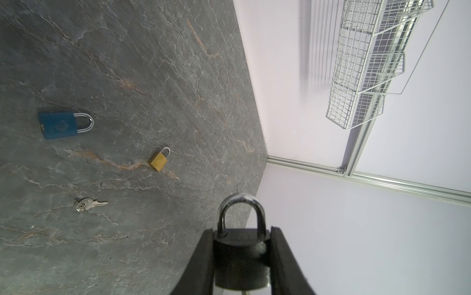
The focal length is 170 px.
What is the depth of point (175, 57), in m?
0.296
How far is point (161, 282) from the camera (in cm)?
33.6
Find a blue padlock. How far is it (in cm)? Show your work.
Pixel: (58, 123)
Opposite edges: (65, 112), (66, 136)
Span in the image = sqrt((66 - 65)^2 + (136 - 112)^2) = 24 px
Actual span ≈ 2.4 cm
Depth = focal length * actual span / span in the image = 170 * 2.4 / 24 = 17.0 cm
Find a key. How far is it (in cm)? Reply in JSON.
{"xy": [87, 203], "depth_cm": 20.8}
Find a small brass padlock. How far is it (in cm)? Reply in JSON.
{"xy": [157, 161], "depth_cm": 28.2}
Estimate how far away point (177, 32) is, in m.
0.295
